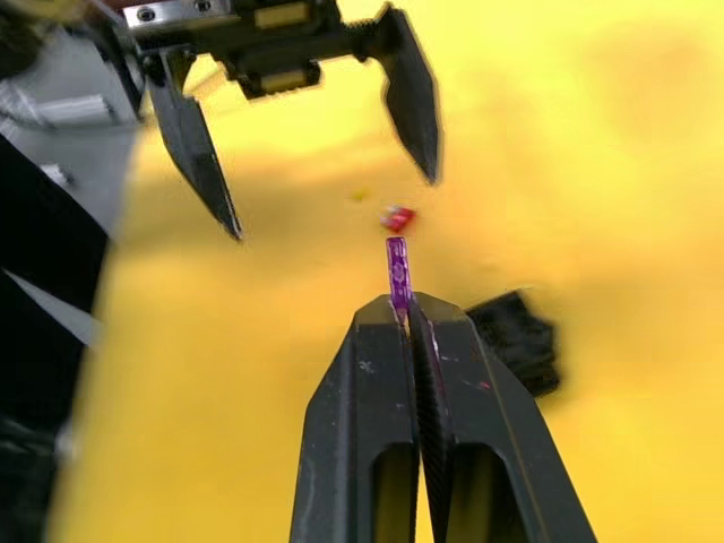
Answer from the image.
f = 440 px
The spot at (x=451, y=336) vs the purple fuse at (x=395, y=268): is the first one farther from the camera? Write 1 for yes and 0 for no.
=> 0
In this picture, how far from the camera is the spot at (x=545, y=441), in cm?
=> approx. 6.1 cm
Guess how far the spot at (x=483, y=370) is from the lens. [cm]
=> approx. 6.8 cm
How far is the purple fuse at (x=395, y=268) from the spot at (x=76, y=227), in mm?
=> approx. 805 mm
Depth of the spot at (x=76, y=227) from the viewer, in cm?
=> approx. 73.8 cm
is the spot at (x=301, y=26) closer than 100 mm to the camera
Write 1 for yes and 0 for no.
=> 0
